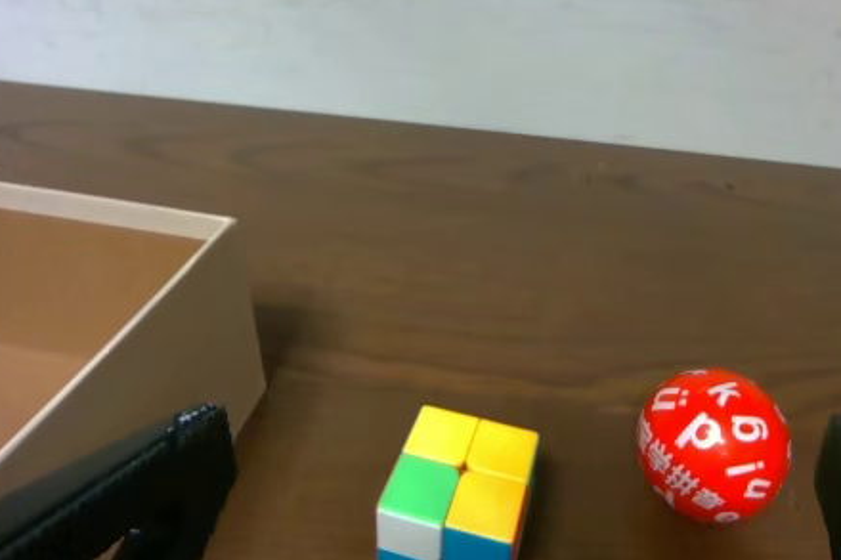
Distance from the end of the fingers to the red lettered ball near column 715, row 446, please. [centimeters] Tell me briefly. Answer: 17.3cm, roughly.
What's the left-right separation from the fingertips to the colour cube near column 455, row 497 (centimeters)? Tell me briefly. Answer: It comes to 2.1cm to the left.
In the eye-in-hand camera, how far vertically is the colour cube near column 455, row 497 from the gripper's approach line (centimeters)? Tell me briefly. Answer: It's 10.4cm down.
